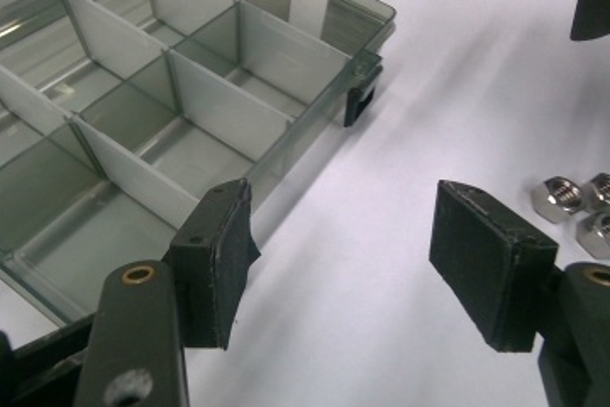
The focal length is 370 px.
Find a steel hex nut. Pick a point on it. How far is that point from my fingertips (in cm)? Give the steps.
Where the fingertips would meet: pixel (337, 210), depth ~ 11.2 cm
Steel hex nut: pixel (558, 202), depth ~ 18.5 cm
Ahead = object depth - fingertip depth = 18.5 - 11.2 = 7.3 cm
Right of the fingertips ~ 11.8 cm
Down from the fingertips ~ -0.3 cm
Total distance = sqrt(ahead**2 + right**2 + down**2) = sqrt(7.3**2 + 11.8**2 + (-0.3)**2) = 13.9 cm
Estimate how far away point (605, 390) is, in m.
0.044
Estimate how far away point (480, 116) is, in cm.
22.3
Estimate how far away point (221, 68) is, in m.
0.195
